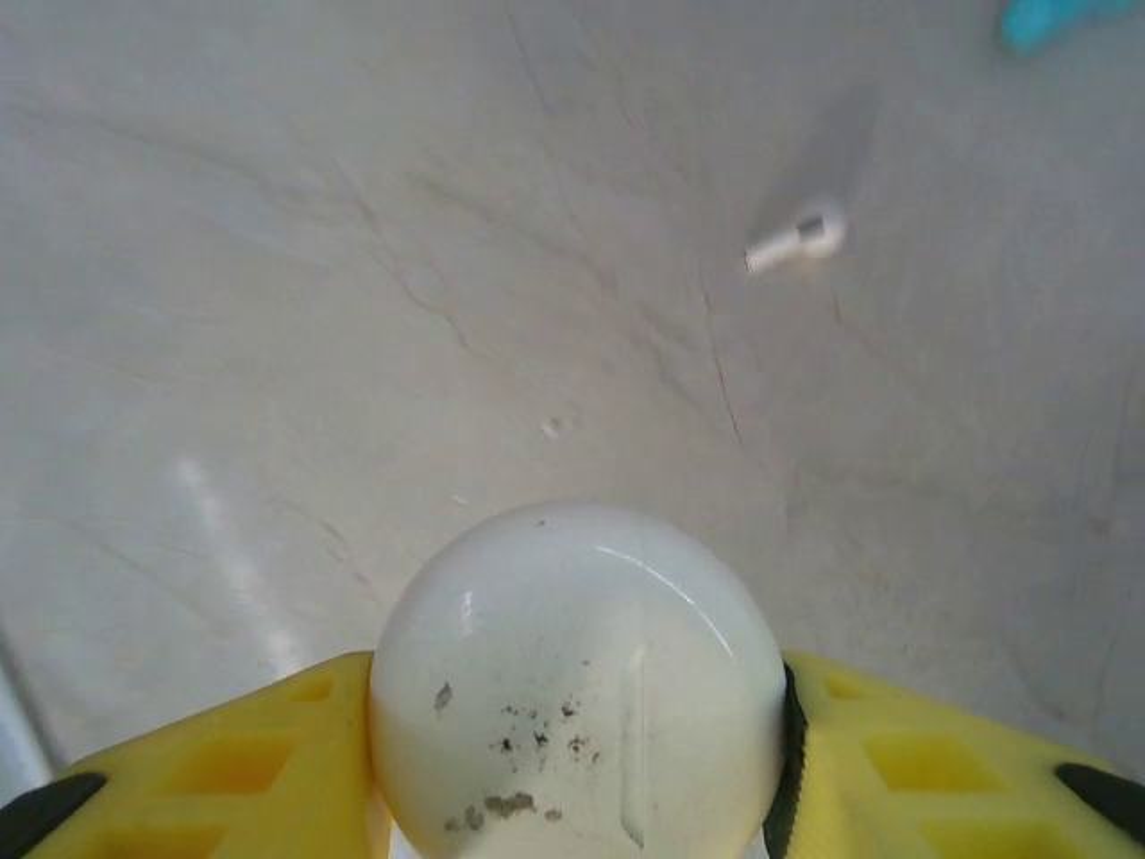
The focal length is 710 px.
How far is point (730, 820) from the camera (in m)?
0.074
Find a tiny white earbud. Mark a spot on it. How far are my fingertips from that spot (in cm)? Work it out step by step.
Where the fingertips would meet: at (575, 697), depth ~ 9.3 cm
Tiny white earbud: at (816, 233), depth ~ 22.0 cm
Forward = object depth - fingertip depth = 22.0 - 9.3 = 12.7 cm
Right of the fingertips ~ 7.8 cm
Down from the fingertips ~ -9.7 cm
Total distance = sqrt(forward**2 + right**2 + down**2) = sqrt(12.7**2 + 7.8**2 + (-9.7)**2) = 17.8 cm
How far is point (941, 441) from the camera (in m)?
0.207
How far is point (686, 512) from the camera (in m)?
0.203
